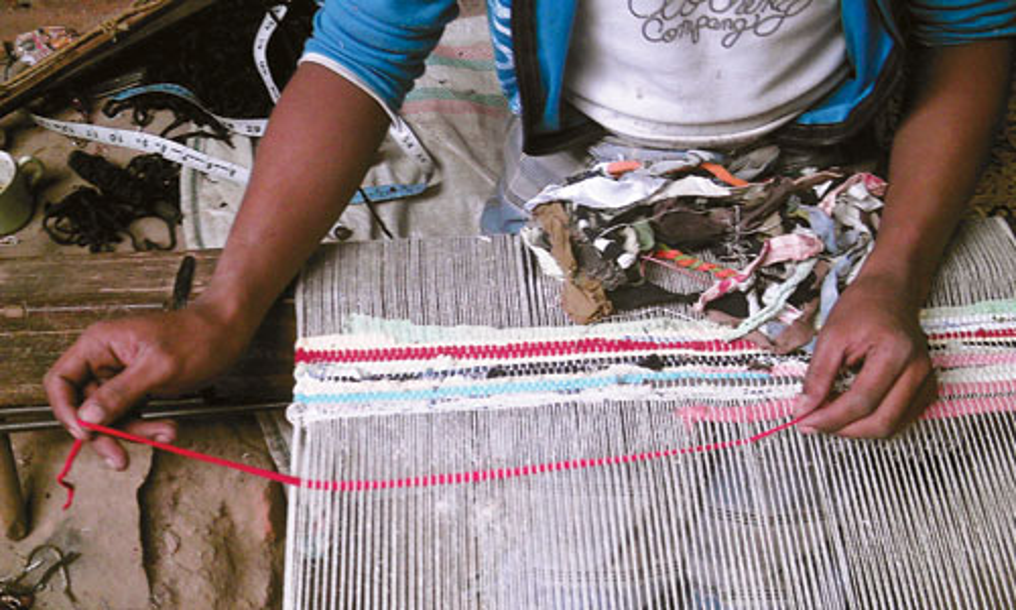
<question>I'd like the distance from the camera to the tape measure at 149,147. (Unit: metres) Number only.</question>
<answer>1.201</answer>
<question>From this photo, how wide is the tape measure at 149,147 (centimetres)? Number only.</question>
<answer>1.8</answer>
